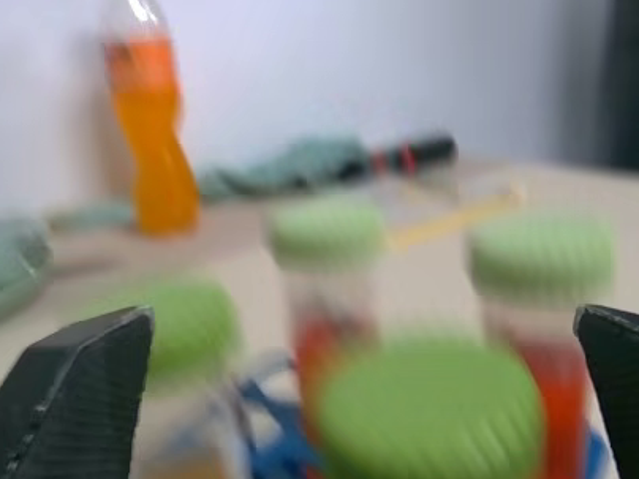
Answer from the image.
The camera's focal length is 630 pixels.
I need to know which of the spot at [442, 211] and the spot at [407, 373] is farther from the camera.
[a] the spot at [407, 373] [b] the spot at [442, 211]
[b] the spot at [442, 211]
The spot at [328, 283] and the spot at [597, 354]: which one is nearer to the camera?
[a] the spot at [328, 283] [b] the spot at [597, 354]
[b] the spot at [597, 354]
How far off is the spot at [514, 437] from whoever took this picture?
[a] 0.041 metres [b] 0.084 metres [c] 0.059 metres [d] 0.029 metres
[b] 0.084 metres
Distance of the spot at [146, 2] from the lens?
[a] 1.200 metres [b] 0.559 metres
[b] 0.559 metres
